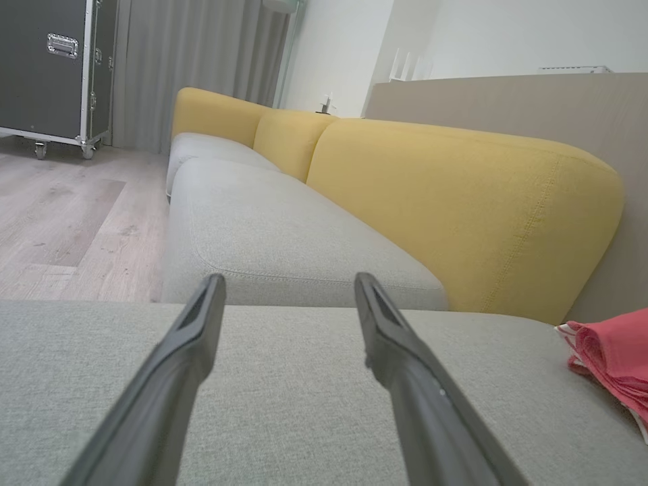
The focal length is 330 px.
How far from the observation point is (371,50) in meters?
1.809

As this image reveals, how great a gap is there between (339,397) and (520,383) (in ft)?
0.690

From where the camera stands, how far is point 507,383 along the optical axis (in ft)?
1.091

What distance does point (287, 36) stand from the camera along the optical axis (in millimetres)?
3207

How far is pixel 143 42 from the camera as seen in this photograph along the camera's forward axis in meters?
2.756

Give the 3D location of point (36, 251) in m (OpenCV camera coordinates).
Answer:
(-0.927, 0.025, 0.949)

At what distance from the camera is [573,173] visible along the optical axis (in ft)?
2.199

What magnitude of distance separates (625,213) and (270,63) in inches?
127.82

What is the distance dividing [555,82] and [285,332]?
107.0cm

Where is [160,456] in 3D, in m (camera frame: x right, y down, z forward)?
(-0.029, 0.038, 0.053)

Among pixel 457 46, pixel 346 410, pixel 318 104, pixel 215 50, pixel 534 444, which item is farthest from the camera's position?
pixel 215 50

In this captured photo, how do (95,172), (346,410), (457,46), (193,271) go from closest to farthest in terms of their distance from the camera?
(346,410), (193,271), (457,46), (95,172)

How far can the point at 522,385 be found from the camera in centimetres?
33.8

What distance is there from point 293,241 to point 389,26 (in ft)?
5.182

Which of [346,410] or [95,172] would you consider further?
[95,172]

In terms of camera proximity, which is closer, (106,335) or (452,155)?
(106,335)

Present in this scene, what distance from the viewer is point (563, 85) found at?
0.946 meters

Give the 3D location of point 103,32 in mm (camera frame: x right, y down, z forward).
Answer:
(-1473, -1420, 2062)

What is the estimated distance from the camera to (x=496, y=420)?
0.889 ft

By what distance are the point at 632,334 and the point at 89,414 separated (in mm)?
478

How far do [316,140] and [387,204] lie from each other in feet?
2.359

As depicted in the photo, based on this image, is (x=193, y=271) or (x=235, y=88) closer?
(x=193, y=271)

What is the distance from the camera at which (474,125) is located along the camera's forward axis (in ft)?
3.913
